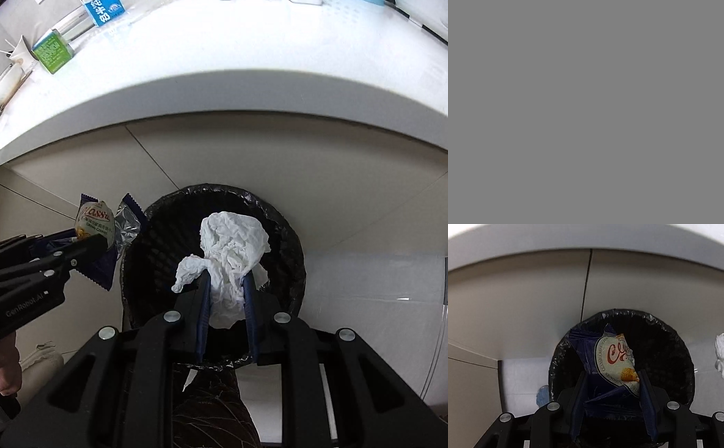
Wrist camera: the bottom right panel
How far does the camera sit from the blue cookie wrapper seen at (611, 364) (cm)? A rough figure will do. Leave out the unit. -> 11
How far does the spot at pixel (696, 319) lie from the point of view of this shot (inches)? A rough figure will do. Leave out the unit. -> 15
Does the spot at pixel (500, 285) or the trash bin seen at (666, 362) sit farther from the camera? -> trash bin seen at (666, 362)
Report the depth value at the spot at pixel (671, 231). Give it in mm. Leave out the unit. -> 98
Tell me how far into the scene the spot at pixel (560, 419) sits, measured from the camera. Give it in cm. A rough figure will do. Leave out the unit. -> 7
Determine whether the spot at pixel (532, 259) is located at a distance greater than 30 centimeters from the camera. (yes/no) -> No
